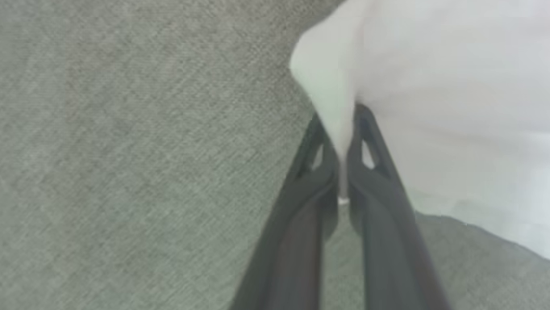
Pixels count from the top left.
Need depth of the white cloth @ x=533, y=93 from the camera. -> 100 mm.
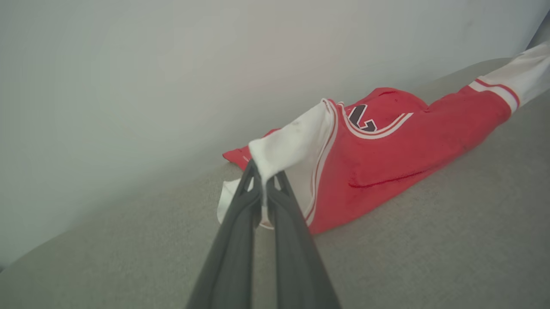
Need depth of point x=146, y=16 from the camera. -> 305 mm.
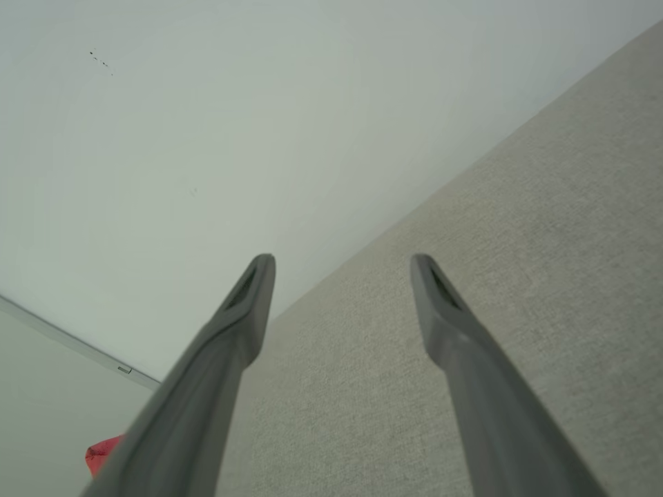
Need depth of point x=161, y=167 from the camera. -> 656 mm.
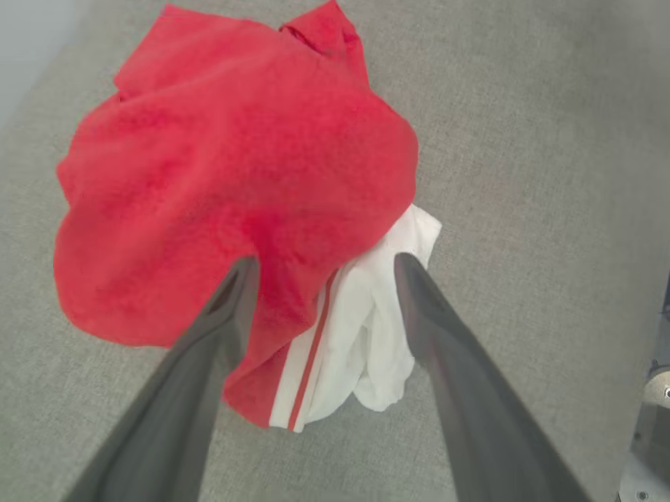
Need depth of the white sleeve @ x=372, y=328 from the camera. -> 164 mm.
